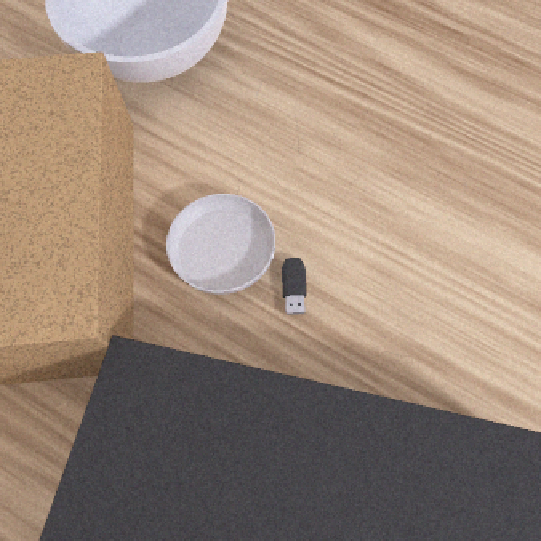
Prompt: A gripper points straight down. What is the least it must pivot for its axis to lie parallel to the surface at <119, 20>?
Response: 52 degrees

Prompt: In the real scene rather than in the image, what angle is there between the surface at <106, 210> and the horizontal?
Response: 89 degrees

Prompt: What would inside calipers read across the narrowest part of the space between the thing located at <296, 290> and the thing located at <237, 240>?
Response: 0.8 cm

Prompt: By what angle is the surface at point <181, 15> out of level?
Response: 38 degrees

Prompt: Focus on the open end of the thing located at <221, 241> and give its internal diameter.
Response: 6.8 cm

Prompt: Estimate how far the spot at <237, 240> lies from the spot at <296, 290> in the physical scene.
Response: 5.4 cm

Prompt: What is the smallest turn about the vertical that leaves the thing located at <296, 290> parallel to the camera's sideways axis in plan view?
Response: 88 degrees

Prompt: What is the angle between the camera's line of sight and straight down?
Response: 24 degrees

